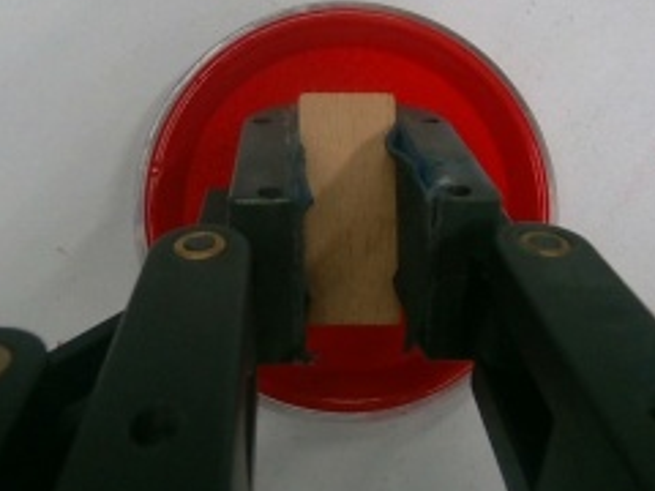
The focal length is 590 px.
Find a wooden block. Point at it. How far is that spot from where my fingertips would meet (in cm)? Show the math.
Where the fingertips would meet: at (337, 171), depth ≈ 10.8 cm
Wooden block: at (345, 121), depth ≈ 9.9 cm
Ahead = object depth - fingertip depth = 9.9 - 10.8 = -0.9 cm
Right of the fingertips ≈ 0.1 cm
Down from the fingertips ≈ -0.8 cm
Total distance = √(ahead² + right² + down²) = √((-0.9)² + 0.1² + (-0.8)²) = 1.2 cm
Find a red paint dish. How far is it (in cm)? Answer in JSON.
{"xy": [337, 47], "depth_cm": 11.5}
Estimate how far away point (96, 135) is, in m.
0.13
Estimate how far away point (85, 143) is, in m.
0.13
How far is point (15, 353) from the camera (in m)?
0.06
